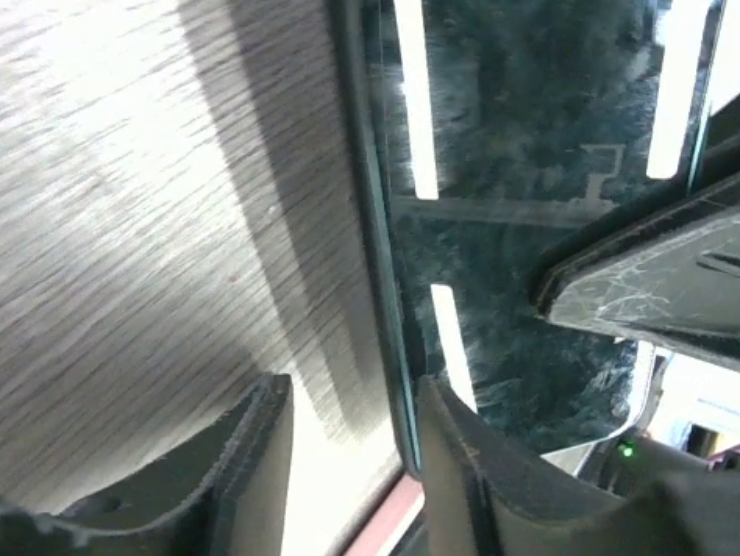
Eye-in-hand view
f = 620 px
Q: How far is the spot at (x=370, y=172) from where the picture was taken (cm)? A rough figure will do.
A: 13 centimeters.
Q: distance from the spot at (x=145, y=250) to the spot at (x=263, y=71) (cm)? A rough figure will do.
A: 4 centimeters.
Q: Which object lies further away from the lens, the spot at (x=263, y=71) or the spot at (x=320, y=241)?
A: The spot at (x=320, y=241).
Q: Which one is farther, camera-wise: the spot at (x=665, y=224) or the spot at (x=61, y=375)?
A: The spot at (x=665, y=224).
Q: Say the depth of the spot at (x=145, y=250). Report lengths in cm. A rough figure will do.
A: 12 centimeters.
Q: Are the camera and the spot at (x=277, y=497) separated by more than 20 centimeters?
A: No.
